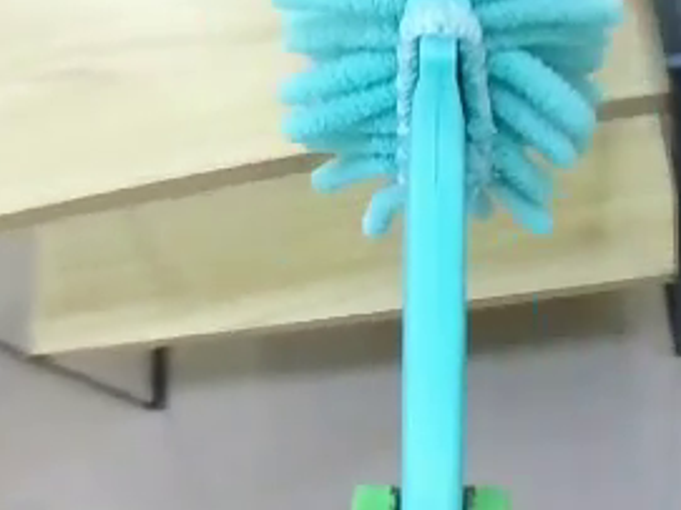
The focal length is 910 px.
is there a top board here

yes

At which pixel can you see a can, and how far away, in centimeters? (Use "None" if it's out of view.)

None

